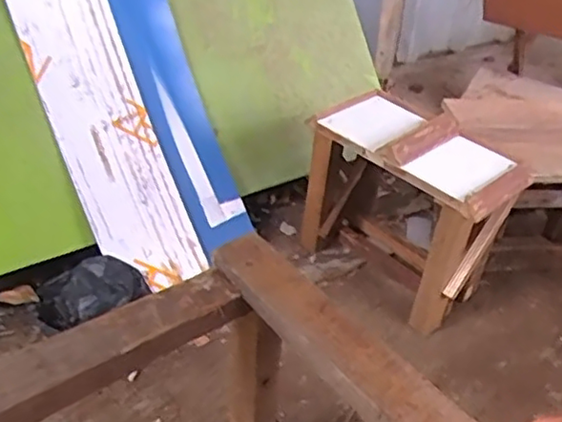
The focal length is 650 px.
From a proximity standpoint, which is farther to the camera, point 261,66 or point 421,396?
point 261,66

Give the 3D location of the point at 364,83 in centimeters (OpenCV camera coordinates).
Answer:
(20.3, -30.8, 155.5)

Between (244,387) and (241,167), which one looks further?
(241,167)

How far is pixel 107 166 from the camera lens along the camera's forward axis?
3.966 ft

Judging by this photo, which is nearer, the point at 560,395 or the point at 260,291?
the point at 260,291

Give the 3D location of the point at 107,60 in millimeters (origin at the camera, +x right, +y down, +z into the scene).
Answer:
(-330, -286, 1247)

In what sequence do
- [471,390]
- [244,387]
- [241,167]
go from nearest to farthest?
[244,387] < [471,390] < [241,167]

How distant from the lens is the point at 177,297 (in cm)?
63.1

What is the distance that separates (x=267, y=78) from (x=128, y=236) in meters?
0.496

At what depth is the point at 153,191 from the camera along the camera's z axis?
1235mm

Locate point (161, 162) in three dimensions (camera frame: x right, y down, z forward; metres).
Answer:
(-0.229, -0.093, 1.257)

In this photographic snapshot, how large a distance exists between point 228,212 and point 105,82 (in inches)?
13.40

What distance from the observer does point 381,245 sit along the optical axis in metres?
1.364

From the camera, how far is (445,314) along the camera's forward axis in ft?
3.839

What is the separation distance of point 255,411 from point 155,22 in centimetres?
86.6

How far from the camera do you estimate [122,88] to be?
125.1 cm

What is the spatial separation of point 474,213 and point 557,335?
1.206ft

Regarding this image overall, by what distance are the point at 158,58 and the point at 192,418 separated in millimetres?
722

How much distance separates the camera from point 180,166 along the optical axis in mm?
1293

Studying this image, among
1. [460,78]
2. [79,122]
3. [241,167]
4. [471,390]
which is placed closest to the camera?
[471,390]

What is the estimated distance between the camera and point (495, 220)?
3.597 ft

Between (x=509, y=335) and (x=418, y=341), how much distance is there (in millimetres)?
183

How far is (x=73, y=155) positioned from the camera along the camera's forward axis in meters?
1.175
